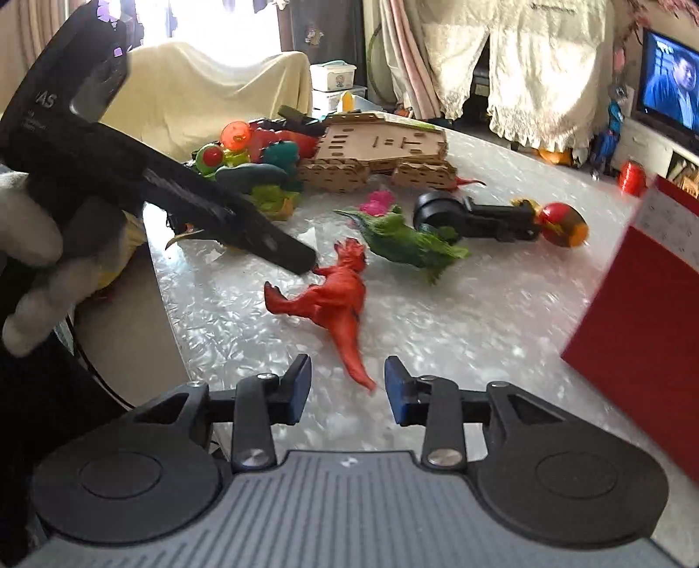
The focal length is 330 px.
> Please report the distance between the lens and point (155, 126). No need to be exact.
94 centimetres
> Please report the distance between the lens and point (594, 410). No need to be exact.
16 centimetres
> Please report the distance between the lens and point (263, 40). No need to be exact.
177 centimetres
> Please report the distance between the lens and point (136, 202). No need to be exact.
11 centimetres
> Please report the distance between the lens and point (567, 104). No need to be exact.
126 centimetres
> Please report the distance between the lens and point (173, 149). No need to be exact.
79 centimetres
